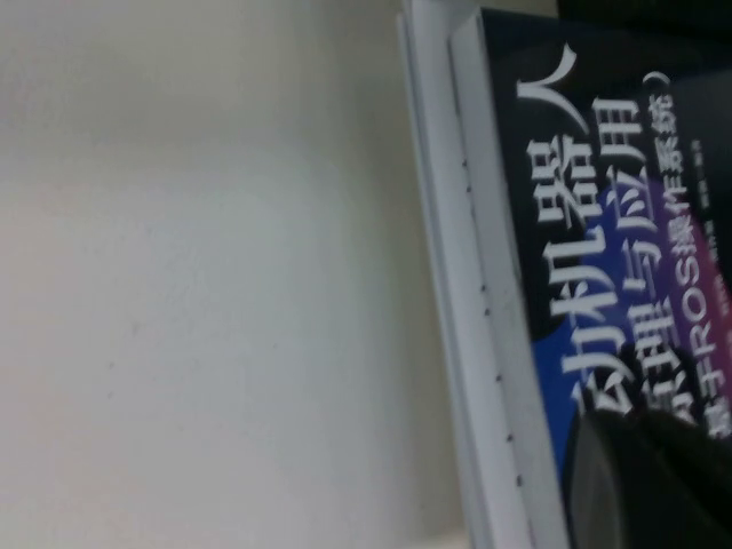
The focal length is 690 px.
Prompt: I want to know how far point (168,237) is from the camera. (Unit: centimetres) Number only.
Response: 23.2

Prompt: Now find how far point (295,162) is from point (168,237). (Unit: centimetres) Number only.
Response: 5.9

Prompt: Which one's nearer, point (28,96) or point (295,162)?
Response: point (28,96)

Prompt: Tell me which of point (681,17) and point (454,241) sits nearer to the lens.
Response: point (454,241)

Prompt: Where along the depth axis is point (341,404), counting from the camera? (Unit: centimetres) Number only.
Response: 24.9

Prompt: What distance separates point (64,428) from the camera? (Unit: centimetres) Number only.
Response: 20.4

